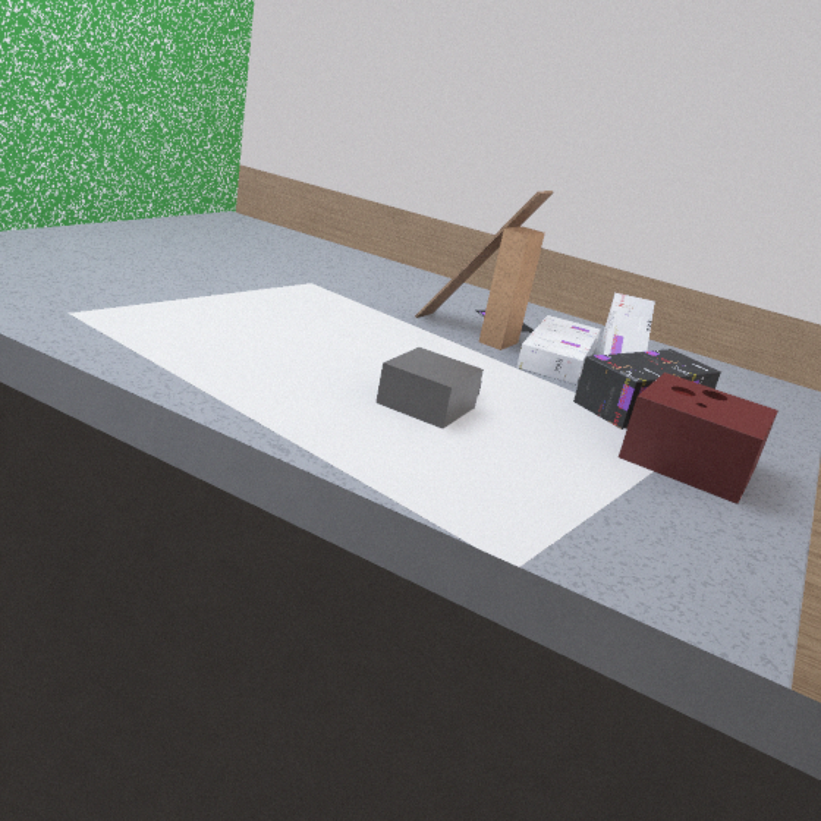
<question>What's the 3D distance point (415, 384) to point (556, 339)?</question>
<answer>28.8 centimeters.</answer>
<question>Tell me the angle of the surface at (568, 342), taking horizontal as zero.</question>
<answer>0 degrees.</answer>
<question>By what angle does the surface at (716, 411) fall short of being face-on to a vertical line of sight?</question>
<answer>0 degrees.</answer>
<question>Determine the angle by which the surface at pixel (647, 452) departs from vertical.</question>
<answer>0 degrees.</answer>
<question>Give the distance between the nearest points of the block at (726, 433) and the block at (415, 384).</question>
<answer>14.6 centimeters.</answer>
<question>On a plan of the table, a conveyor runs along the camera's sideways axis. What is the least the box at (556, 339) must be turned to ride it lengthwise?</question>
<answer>70 degrees.</answer>
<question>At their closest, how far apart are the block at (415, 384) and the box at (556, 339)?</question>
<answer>15.5 centimeters.</answer>
